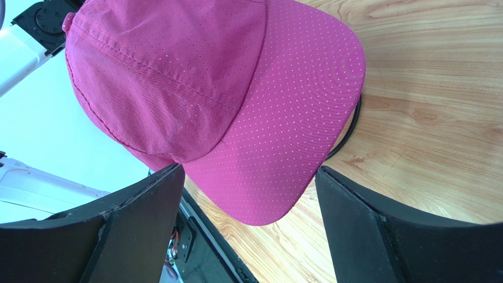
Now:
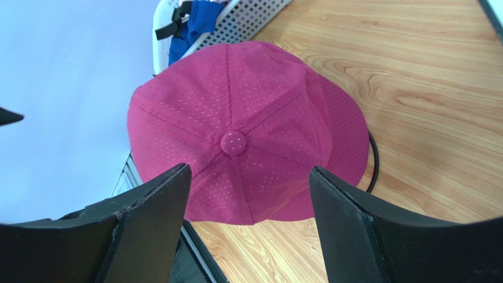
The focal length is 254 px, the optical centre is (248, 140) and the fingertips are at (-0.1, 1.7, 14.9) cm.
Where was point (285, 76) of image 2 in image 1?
out of view
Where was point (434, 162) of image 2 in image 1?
[416, 63]
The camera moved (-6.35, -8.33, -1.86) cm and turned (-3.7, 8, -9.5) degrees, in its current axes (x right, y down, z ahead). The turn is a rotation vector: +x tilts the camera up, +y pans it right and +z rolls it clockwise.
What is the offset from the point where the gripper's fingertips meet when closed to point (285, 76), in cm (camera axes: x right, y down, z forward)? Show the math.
In image 1: out of view, so can't triangulate
Depth by eye: about 18.3 cm
Right of the camera = (x - centre x) * depth / focal length = (285 - 248) * 18.3 / 254 = 2.7 cm
Down from the camera = (y - centre y) * depth / focal length = (76 - 140) * 18.3 / 254 = -4.6 cm
Offset = (right, down, depth) - fingertips = (2.7, -4.6, 18.3) - (-0.1, 1.7, 14.9) = (2.8, -6.3, 3.4) cm
Would closing now pinch that exact spot? no
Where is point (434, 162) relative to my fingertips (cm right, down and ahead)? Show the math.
In image 1: (416, 63)
Lens distortion: small
Corrected for the turn = (416, 63) rotated by (3.7, -8, 9.5) degrees = (382, 76)
Disparity in y = 76 - 162 = -86 px
Pixels from centre = 76 - 140 = -64 px
Depth = (focal length * move down - pixels from centre * move ahead) / disparity = (254 * (-8.33) - (-64) * (-1.86)) / (-86) = (-2115.82 - 119.04) / (-86) = -2234.86 / (-86) = 26.0 cm
Right of the camera: about 19.3 cm
Down from the camera: about 2.2 cm
Offset = (right, down, depth) - fingertips = (19.3, 2.2, 26.0) - (-0.1, 1.7, 14.9) = (19.4, 0.5, 11.1) cm
Would closing now pinch that exact spot? no
